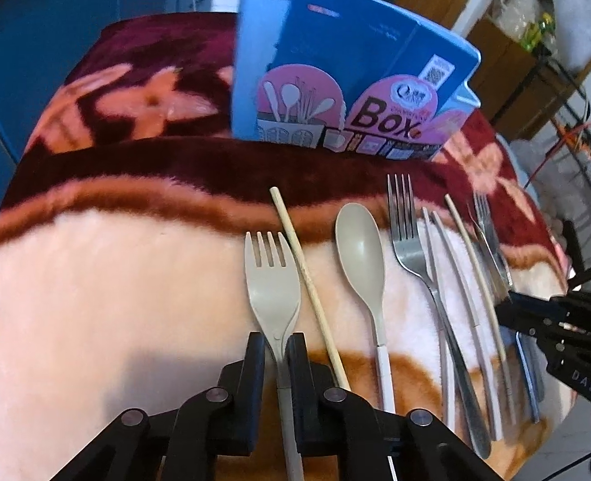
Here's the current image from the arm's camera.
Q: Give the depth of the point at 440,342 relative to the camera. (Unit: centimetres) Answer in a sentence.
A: The point at 440,342 has a depth from the camera of 14.4 centimetres.
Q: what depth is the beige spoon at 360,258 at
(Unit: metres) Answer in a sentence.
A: In this image, the depth of the beige spoon at 360,258 is roughly 0.149 metres.
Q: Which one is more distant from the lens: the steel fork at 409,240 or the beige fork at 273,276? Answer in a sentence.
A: Between the beige fork at 273,276 and the steel fork at 409,240, the one that lies farther from the camera is the steel fork.
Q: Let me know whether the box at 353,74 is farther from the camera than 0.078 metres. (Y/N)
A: Y.
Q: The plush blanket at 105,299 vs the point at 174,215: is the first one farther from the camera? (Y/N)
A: N.
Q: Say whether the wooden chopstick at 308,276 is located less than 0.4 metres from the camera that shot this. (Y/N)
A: Y.
